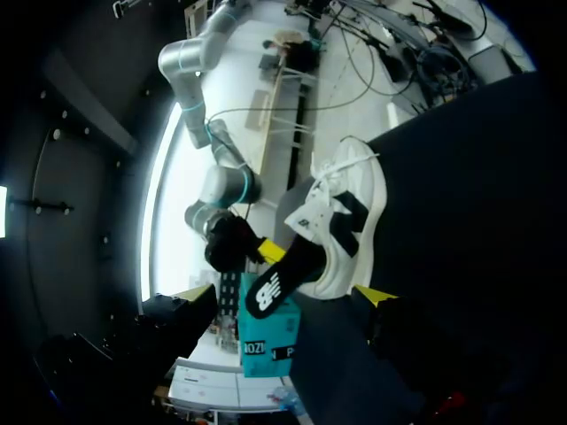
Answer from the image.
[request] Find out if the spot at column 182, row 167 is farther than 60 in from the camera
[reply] yep
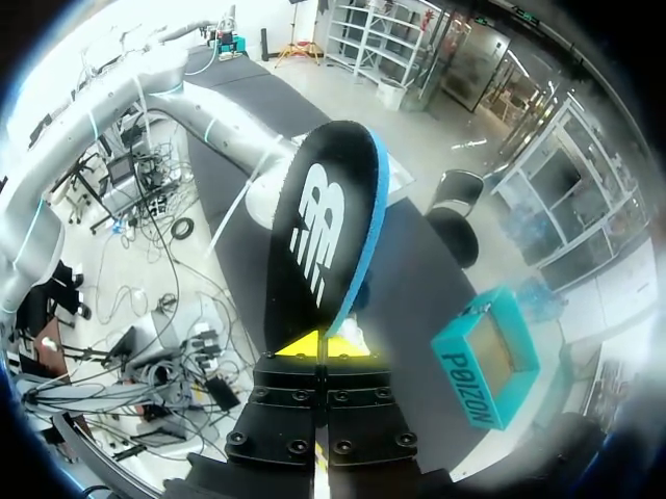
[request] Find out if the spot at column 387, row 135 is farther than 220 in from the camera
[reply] nope
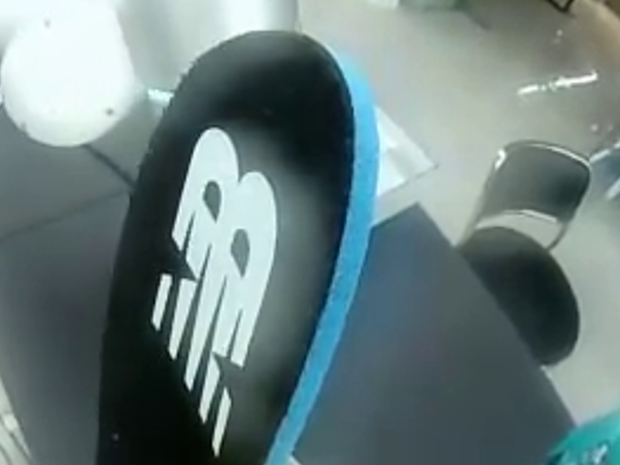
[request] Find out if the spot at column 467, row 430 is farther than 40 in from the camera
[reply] nope
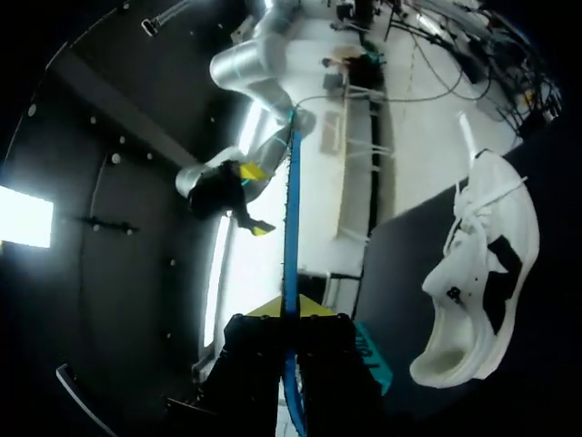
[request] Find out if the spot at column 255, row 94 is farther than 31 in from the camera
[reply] nope
